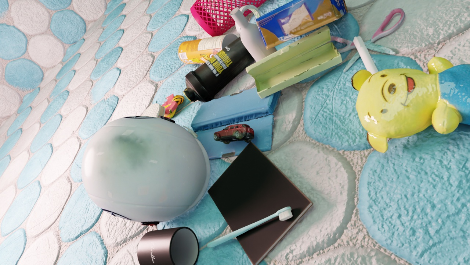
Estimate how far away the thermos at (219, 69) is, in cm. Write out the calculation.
Edges: (186, 96), (248, 51)
True size across the view ~ 20.4 cm
Size in pixels = sqrt((248 - 186)**2 + (96 - 51)**2) = 77 px
Focal length ~ 340 px
Distance = focal length * true size / size in pixels = 340 * 20.4 / 77 = 90.1 cm
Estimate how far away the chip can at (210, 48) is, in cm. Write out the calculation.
Edges: (178, 48), (237, 37)
True size across the view ~ 18.3 cm
Size in pixels = sqrt((237 - 178)**2 + (48 - 37)**2) = 60 px
Distance = focal length * true size / size in pixels = 340 * 18.3 / 60 = 103.7 cm
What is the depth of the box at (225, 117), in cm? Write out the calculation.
Edges: (191, 123), (273, 123)
True size across the view ~ 19.0 cm
Size in pixels = 273 - 191 = 82 px
Distance = focal length * true size / size in pixels = 340 * 19.0 / 82 = 78.8 cm
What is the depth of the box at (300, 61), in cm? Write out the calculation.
Edges: (255, 83), (333, 44)
True size across the view ~ 18.6 cm
Size in pixels = sqrt((333 - 255)**2 + (83 - 44)**2) = 87 px
Distance = focal length * true size / size in pixels = 340 * 18.6 / 87 = 72.7 cm
